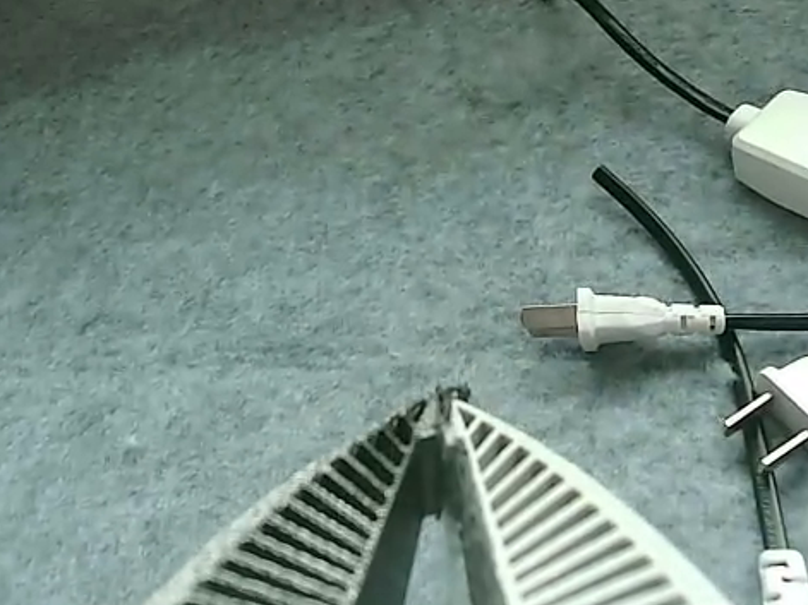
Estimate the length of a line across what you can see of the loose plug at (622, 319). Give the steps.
Real span ≈ 5.3 cm
Edges: (522, 319), (724, 319)
Span in the image = 724 - 522 = 202 px
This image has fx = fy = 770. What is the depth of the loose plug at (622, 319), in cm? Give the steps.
Distance from the camera = focal length × real span / span in the image = 770 × 5.3 / 202 = 20.2 cm
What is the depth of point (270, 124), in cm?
32.5
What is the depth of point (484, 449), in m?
0.106
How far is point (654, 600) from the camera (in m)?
0.077
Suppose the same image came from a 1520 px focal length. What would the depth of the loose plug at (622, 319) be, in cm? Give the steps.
Distance from the camera = focal length × real span / span in the image = 1520 × 5.3 / 202 = 39.9 cm
